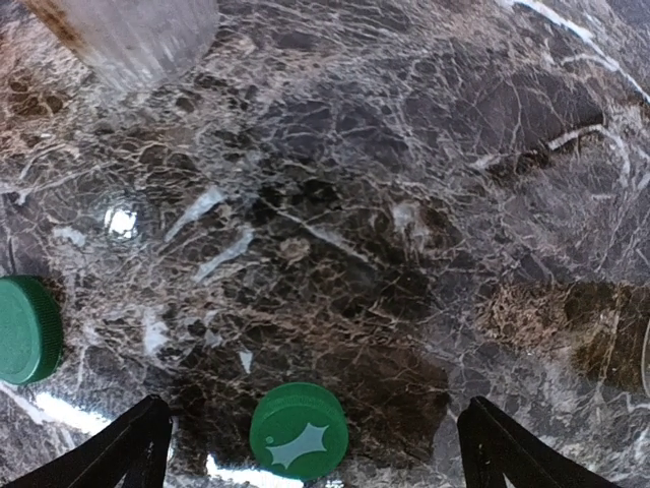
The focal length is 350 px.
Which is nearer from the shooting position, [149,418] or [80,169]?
[149,418]

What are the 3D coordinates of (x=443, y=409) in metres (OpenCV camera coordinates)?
(0.043, 0.055, 0.103)

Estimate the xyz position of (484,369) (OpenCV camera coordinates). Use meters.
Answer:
(0.058, 0.043, 0.105)

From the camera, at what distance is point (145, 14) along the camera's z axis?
0.233ft

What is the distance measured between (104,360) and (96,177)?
0.063 meters

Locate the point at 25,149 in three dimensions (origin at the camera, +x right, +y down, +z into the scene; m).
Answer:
(-0.115, -0.038, 0.102)

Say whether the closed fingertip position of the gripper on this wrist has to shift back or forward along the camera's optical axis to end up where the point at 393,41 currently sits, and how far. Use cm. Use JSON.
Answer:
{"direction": "forward", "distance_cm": 1.8}

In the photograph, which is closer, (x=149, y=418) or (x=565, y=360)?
(x=149, y=418)

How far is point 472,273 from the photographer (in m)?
0.107

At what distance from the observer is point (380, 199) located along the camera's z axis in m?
0.107

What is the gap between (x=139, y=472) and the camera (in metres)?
0.076

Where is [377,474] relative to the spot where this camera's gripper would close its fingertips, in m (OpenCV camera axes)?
(0.021, 0.027, 0.007)

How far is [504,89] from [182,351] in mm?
149

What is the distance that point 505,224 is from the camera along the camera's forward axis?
0.109 m

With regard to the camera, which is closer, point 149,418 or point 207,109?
point 149,418

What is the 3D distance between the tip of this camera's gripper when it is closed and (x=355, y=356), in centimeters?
2.3

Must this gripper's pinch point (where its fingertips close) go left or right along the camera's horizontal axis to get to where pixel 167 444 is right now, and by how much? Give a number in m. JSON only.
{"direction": "left", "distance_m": 0.047}

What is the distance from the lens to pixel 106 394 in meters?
0.098

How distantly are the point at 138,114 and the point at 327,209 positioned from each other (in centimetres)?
7.4

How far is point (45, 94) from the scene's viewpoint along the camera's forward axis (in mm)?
103

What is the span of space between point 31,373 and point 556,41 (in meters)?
0.255

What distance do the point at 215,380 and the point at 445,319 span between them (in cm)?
7.6

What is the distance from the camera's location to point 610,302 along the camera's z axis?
11.0 cm

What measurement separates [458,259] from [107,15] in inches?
4.91

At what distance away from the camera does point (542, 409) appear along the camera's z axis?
0.345 feet
